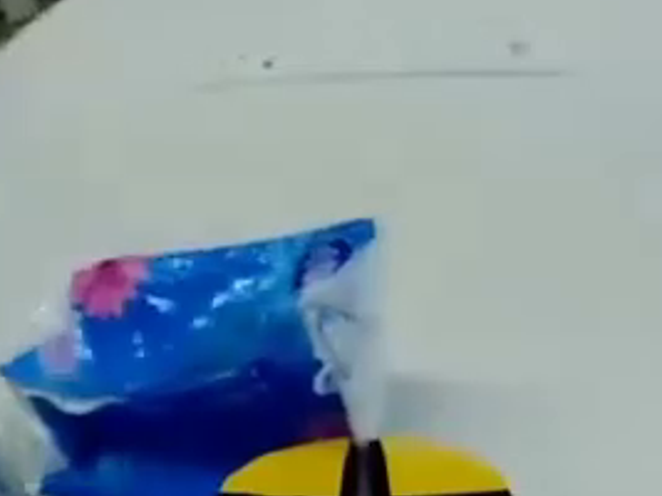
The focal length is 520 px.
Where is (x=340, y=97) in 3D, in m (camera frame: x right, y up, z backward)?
(0.007, 0.103, -0.351)

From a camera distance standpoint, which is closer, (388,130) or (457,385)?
(457,385)

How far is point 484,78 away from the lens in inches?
13.30

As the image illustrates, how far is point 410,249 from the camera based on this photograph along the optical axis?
25.2 cm

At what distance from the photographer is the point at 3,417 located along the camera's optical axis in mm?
224

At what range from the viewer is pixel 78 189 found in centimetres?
34.1

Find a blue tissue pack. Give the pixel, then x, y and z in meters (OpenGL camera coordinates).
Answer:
(197, 350), at (-0.039, -0.030, -0.148)

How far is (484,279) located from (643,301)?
75 millimetres

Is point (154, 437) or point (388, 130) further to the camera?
point (388, 130)

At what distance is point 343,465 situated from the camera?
0.313 feet

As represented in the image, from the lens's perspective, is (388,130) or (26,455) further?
(388,130)

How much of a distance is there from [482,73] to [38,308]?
1.069 feet

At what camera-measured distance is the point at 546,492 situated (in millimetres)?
163

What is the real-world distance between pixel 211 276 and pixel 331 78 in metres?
0.251

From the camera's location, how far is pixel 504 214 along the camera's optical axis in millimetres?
255

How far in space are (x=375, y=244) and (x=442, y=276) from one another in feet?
0.302

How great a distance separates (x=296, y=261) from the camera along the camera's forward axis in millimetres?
157

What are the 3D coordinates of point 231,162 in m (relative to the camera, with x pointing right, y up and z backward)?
(-0.063, 0.053, -0.325)
